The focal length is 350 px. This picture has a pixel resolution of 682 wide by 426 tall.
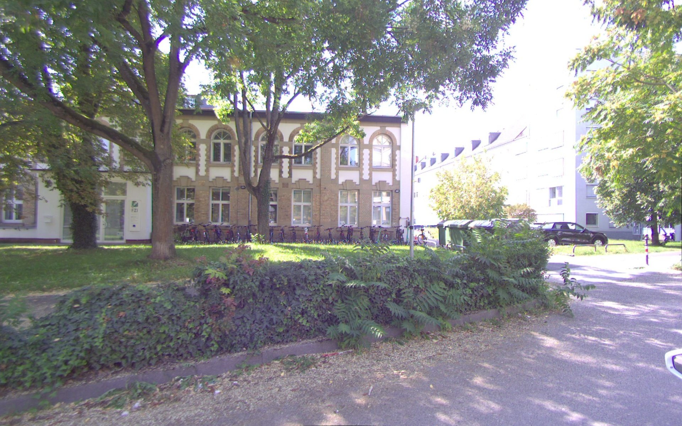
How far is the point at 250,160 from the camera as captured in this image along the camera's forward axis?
2137cm

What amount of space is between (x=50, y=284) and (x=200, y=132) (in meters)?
16.6

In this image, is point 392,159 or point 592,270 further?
point 392,159

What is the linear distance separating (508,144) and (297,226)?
3939cm

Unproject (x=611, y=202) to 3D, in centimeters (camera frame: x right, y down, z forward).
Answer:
(1863, -89, 2429)

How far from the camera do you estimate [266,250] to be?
12346mm

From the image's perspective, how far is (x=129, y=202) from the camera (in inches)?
740

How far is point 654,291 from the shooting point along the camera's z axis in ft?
24.6

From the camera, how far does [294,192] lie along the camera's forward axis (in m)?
22.3

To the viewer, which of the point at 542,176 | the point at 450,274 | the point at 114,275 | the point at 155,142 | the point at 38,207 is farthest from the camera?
the point at 542,176

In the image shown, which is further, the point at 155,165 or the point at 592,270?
the point at 592,270

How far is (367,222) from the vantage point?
72.1 feet

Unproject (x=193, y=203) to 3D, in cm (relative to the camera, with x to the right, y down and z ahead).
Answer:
(-911, -69, 2114)

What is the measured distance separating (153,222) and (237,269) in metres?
2.60

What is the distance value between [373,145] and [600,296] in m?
16.9

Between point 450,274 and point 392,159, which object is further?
point 392,159

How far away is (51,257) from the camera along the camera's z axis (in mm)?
9357

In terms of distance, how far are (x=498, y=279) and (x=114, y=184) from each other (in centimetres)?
2231

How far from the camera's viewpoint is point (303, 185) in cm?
2159

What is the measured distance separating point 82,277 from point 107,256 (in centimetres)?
308

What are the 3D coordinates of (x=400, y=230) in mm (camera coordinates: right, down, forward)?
(3262, 812, 20177)

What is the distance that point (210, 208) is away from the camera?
845 inches

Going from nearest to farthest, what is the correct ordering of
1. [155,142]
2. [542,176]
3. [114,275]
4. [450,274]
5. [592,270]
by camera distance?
[450,274] < [114,275] < [155,142] < [592,270] < [542,176]
